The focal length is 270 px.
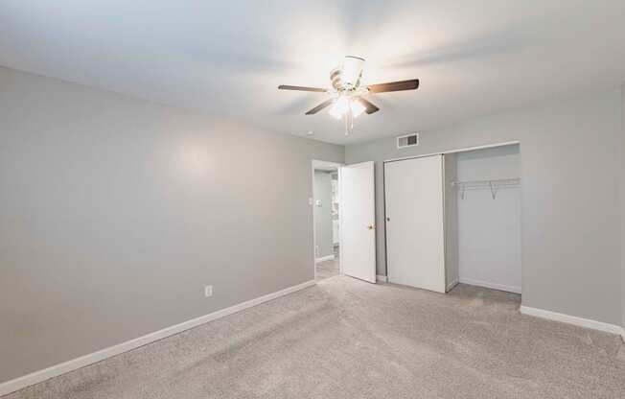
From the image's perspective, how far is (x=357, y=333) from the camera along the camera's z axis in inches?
113

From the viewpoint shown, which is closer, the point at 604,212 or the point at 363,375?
the point at 363,375

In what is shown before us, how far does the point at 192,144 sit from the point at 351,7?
232 cm

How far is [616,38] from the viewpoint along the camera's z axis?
185cm

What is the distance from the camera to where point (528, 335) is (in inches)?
109

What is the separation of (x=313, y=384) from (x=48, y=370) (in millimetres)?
2186

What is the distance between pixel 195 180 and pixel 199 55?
1523 mm

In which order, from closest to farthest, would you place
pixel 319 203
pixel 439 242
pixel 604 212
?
pixel 604 212 < pixel 439 242 < pixel 319 203

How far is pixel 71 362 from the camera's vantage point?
2307 mm

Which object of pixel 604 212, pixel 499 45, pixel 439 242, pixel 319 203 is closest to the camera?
pixel 499 45

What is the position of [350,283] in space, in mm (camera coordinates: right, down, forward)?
(650, 1441, 4605)

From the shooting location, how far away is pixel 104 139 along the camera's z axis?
2.53 meters

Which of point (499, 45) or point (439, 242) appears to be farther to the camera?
point (439, 242)

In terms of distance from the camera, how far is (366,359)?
2.39 metres

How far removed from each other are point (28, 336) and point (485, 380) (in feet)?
11.9

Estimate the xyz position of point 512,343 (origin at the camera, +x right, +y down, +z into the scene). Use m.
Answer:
(1.94, 1.40, 2.60)

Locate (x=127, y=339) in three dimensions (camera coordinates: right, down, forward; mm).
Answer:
(-1804, 1356, 2607)

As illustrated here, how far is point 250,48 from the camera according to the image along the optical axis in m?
1.90

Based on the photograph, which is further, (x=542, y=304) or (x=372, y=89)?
(x=542, y=304)

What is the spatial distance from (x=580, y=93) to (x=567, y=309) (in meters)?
2.36

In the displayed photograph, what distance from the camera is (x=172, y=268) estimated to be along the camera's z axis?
2.94 meters

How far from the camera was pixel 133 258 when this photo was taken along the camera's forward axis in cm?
267

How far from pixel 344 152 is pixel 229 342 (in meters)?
3.75
